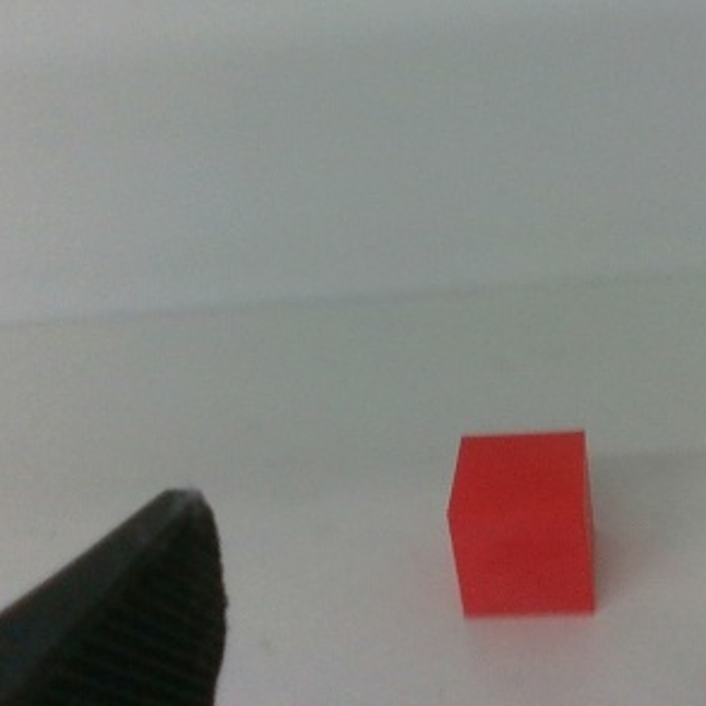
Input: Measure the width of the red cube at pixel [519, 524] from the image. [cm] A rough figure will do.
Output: roughly 5 centimeters
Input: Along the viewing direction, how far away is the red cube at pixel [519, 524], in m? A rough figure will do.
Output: roughly 0.38 meters
